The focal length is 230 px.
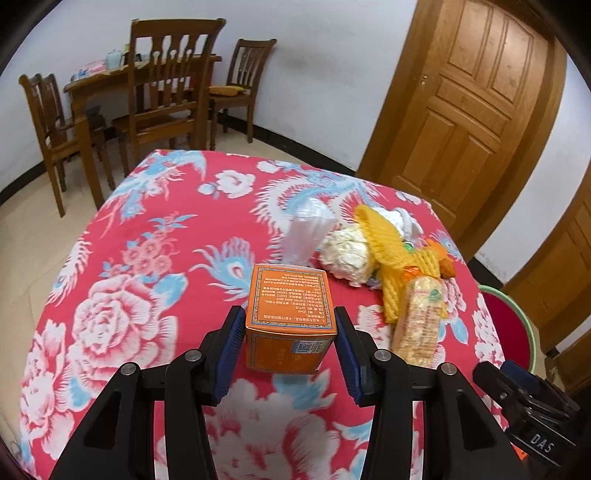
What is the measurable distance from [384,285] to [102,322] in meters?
0.265

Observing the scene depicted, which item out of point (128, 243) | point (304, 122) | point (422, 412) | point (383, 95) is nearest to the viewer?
point (422, 412)

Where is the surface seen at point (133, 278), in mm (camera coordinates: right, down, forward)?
(-147, 25, 176)

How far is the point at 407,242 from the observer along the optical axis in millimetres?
275

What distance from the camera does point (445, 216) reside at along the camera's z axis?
1340 millimetres

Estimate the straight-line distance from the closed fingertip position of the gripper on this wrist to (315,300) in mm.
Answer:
22

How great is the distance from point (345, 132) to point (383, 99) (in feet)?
1.182

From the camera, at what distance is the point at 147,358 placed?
0.445ft

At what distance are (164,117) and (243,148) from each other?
874 millimetres

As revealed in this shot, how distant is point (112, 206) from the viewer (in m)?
0.228

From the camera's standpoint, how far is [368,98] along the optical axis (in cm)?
111.2

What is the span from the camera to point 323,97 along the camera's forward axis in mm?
1281

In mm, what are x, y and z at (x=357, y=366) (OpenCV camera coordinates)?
(24, 40, 71)

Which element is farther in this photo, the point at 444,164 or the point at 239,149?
the point at 239,149

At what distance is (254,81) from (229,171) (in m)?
1.557

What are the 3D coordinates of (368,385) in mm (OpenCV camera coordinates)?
(26, 44, 64)

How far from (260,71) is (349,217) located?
165.0 cm

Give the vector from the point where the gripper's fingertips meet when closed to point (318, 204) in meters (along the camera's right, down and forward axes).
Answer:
(0.024, -0.075, 0.057)

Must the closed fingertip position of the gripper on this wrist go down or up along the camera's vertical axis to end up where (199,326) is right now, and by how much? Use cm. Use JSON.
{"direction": "down", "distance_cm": 2.4}

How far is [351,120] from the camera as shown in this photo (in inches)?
49.86

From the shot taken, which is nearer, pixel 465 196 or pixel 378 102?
pixel 378 102

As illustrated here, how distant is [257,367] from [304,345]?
4.0 cm

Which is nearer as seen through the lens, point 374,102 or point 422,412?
point 422,412

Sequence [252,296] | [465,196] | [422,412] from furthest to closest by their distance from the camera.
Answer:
[465,196] > [422,412] > [252,296]

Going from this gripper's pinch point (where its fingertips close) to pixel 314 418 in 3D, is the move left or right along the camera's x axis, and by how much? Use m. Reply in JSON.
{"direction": "right", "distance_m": 0.018}

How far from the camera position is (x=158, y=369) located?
0.222ft

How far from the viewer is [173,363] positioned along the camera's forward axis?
0.067m
